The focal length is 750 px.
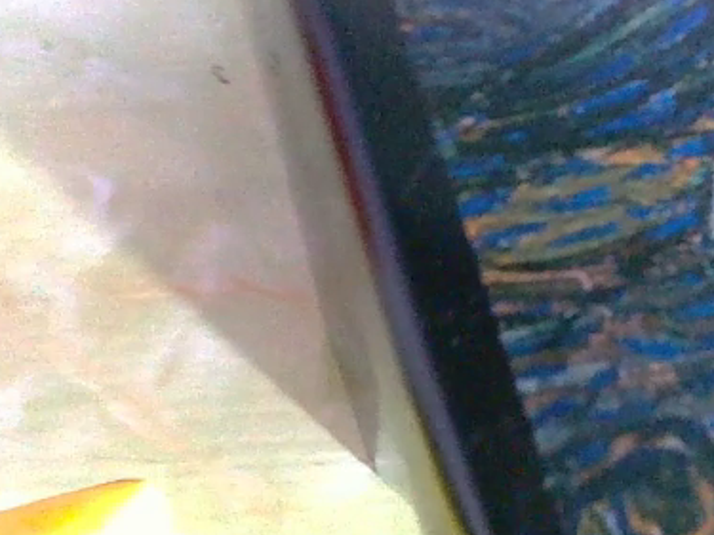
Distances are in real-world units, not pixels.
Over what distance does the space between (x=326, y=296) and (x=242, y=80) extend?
41 millimetres

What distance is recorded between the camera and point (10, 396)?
0.12m

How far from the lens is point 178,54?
0.13 meters

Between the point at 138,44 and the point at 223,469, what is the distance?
7.3 cm

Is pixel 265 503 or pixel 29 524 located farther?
pixel 265 503

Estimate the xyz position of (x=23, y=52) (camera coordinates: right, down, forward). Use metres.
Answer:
(-0.056, -0.036, 0.130)

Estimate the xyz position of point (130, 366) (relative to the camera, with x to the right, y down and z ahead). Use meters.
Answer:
(-0.035, 0.015, 0.122)

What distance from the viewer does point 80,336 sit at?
0.402ft

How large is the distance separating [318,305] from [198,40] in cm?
5.1

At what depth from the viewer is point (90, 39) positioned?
131 millimetres

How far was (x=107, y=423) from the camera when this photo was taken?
4.75 inches

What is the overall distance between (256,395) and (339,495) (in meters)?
0.02

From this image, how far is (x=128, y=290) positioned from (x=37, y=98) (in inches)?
1.42

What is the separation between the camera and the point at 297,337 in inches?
4.91

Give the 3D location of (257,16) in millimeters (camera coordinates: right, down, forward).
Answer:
(-17, -44, 133)

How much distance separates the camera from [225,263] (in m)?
0.13

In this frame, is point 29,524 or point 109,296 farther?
point 109,296

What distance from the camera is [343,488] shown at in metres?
0.12

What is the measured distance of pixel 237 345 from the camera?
124mm

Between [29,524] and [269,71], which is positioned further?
[269,71]

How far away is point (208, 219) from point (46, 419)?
0.129 feet
